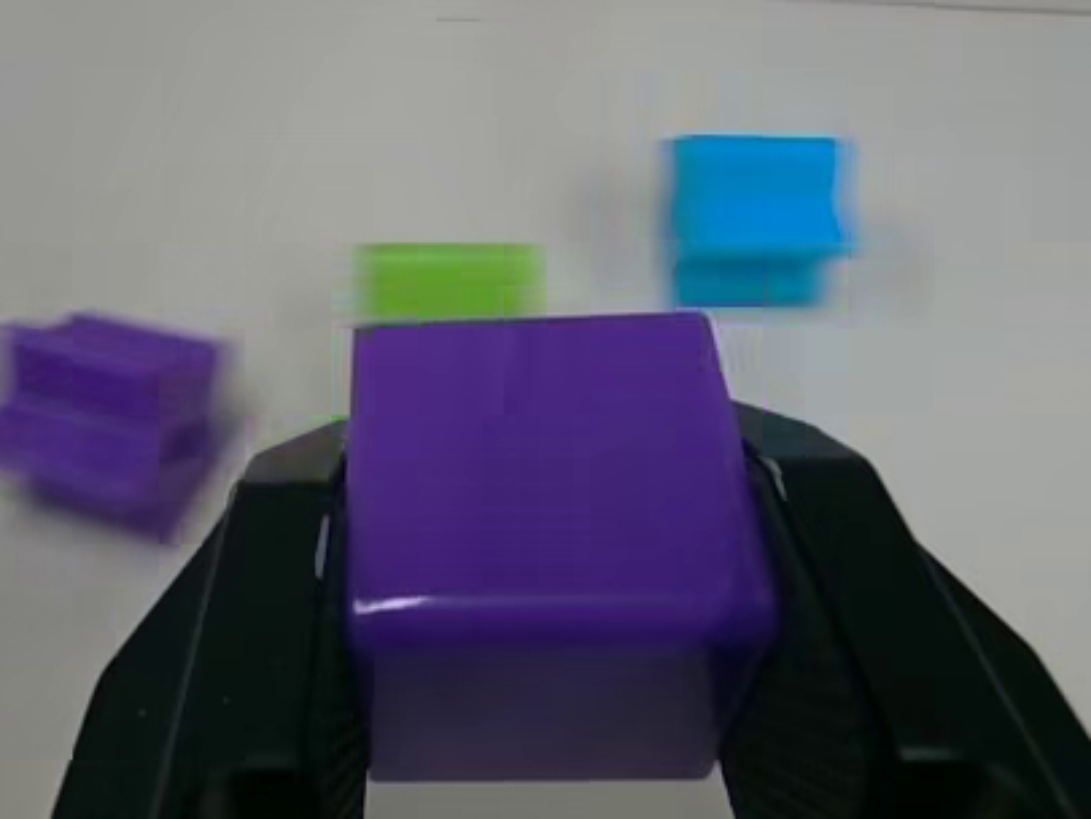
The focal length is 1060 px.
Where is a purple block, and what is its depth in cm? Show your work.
Pixel: (550, 537)
Edge pixels: (348, 546), (763, 546)
Size in pixels = 763 - 348 = 415 px
Physical size ≈ 2.8 cm
Depth = focal length · physical size / size in pixels = 1060 · 2.8 / 415 = 7.2 cm
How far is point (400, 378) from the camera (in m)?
0.080
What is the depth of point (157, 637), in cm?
6.4
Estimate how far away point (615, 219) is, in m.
0.228
